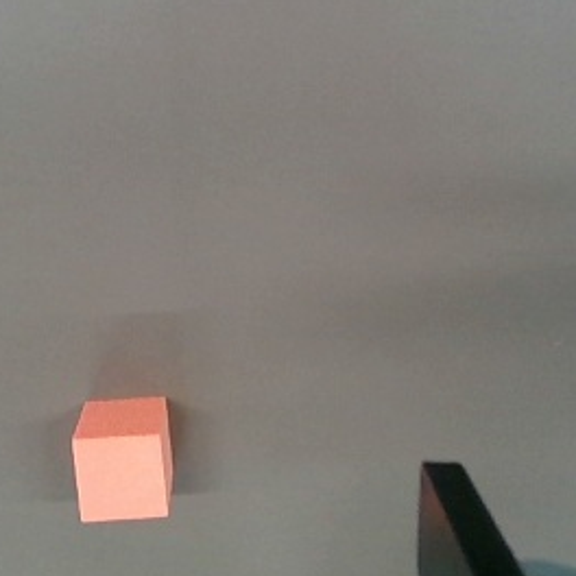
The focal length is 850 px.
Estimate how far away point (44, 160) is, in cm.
58.9
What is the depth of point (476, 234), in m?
0.608
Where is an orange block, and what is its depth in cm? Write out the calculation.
Pixel: (125, 433)
Opposite edges: (119, 401), (126, 518)
Apparent span = sqrt((126 - 119)^2 + (518 - 401)^2) = 117 px
Physical span: about 8.1 cm
Distance from the camera = focal length * physical span / apparent span = 850 * 8.1 / 117 = 58.8 cm
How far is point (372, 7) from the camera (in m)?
0.574
